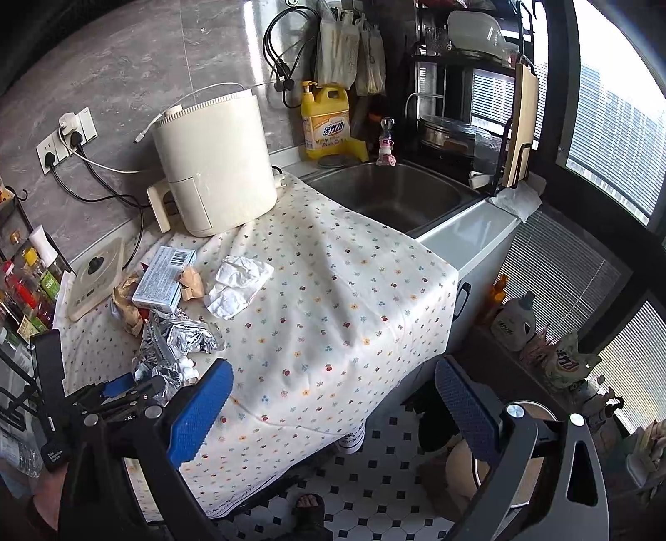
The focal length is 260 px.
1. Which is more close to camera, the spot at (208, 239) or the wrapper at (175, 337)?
the wrapper at (175, 337)
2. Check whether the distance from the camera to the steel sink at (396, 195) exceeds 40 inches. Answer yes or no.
no
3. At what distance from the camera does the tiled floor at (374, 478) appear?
33.4 inches
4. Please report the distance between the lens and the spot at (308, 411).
10.9 inches
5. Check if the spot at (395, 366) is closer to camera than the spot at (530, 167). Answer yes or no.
yes
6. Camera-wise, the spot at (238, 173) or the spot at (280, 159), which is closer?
the spot at (238, 173)
